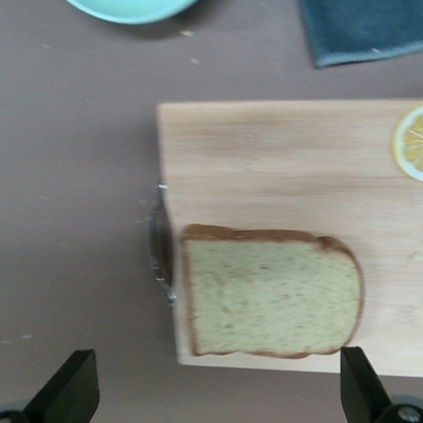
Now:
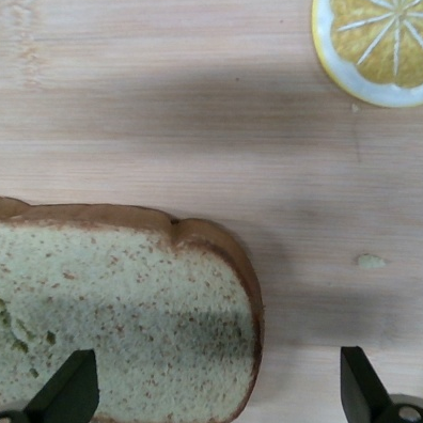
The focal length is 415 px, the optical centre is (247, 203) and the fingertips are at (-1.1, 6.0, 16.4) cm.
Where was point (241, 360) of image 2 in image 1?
[353, 310]
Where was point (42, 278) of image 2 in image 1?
[248, 269]
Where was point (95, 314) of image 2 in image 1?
[274, 288]
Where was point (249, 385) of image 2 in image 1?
[355, 326]
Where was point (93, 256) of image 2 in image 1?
[279, 256]
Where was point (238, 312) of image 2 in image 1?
[353, 283]
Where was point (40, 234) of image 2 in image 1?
[252, 245]
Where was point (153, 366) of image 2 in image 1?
[302, 317]
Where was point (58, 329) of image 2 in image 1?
[250, 298]
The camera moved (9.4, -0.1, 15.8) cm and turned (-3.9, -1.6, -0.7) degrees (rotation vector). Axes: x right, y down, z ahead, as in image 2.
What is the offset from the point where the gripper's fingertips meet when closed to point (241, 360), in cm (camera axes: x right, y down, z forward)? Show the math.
Match in image 1: (353, 310)
Lens distortion: small
With the camera's turn undone = (353, 310) rotated by (3.9, 1.6, 0.7) degrees = (363, 282)
Parallax in x = 363 - 241 = 122 px
Pixels from centre = 363 - 247 = 116 px
Depth = (focal length * move right - pixels from centre * move ahead) / parallax = (415 * 9.4 - 116 * 15.8) / 122 = (3901 - 1832.8) / 122 = 2068.2 / 122 = 17.0 cm
Right of the camera = (x - centre x) * depth / focal length = (241 - 247) * 17.0 / 415 = -0.2 cm
Down from the camera = (y - centre y) * depth / focal length = (360 - 203) * 17.0 / 415 = 6.4 cm
From the fingertips = (right, down, depth) - fingertips = (-0.2, 6.4, 17.0) - (-1.1, 6.0, 16.4) = (0.9, 0.4, 0.6) cm
Would the fingertips close on that exact spot? maybe
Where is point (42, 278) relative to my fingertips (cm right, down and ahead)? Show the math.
Match in image 1: (248, 269)
Lens distortion: small
With the camera's turn undone = (248, 269) rotated by (3.9, 1.6, 0.7) degrees = (259, 240)
Parallax in x = 259 - 42 = 217 px
Pixels from centre = 259 - 247 = 12 px
Depth = (focal length * move right - pixels from centre * move ahead) / parallax = (415 * 9.4 - 12 * 15.8) / 217 = (3901 - 189.6) / 217 = 3711.4 / 217 = 17.1 cm
Right of the camera = (x - centre x) * depth / focal length = (42 - 247) * 17.1 / 415 = -8.4 cm
Down from the camera = (y - centre y) * depth / focal length = (278 - 203) * 17.1 / 415 = 3.1 cm
From the fingertips = (right, down, depth) - fingertips = (-8.4, 3.1, 17.1) - (-1.1, 6.0, 16.4) = (-7.3, -2.9, 0.7) cm
Would the fingertips close on that exact spot? no
